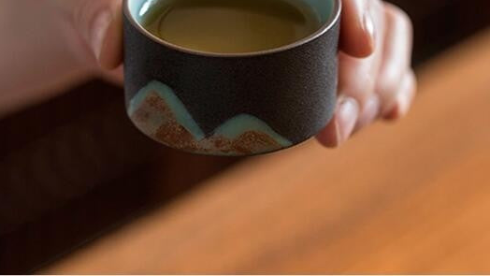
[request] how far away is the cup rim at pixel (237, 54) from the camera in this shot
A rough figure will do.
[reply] Roughly 56 cm
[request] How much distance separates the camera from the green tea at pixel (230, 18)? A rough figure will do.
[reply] Roughly 61 cm
